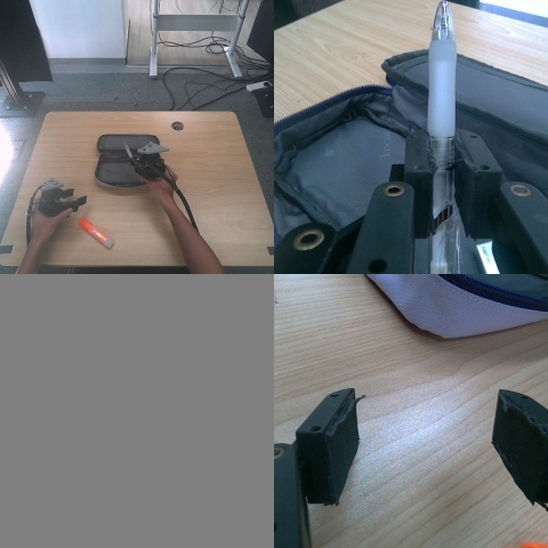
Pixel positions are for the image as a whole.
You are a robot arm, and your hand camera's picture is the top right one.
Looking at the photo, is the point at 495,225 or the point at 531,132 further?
the point at 531,132

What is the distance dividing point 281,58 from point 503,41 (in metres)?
0.288

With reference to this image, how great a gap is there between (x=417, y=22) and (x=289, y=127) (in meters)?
0.262

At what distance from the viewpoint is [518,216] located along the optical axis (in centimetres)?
5.9

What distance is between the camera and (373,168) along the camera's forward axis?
0.190 meters

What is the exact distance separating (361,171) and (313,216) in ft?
0.149

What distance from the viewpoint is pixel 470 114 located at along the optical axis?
0.595 feet

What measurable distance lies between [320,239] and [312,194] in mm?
125

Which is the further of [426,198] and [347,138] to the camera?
[347,138]

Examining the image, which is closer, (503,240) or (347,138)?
(503,240)

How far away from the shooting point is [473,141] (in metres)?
0.092

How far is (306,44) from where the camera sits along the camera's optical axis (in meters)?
0.348

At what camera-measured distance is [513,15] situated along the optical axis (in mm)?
1667

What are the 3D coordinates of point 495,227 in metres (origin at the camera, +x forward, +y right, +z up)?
(0.073, 0.025, -0.027)

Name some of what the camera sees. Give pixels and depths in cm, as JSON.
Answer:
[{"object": "frosted translucent pen", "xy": [442, 86], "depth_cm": 10.5}, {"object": "unzipped grey fabric pencil case", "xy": [522, 107], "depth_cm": 18.0}]

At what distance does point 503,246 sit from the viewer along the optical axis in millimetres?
68

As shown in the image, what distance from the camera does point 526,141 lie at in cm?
15.7

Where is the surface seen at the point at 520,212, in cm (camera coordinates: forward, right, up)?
(6.0, 2.7, -1.9)
